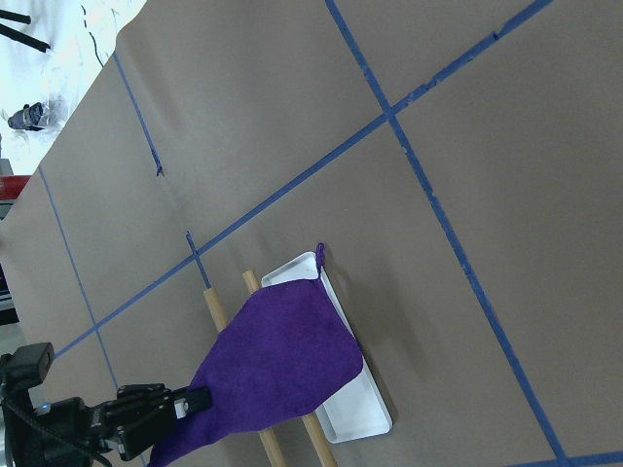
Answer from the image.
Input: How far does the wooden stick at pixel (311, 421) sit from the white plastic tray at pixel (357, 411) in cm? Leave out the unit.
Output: 8.8
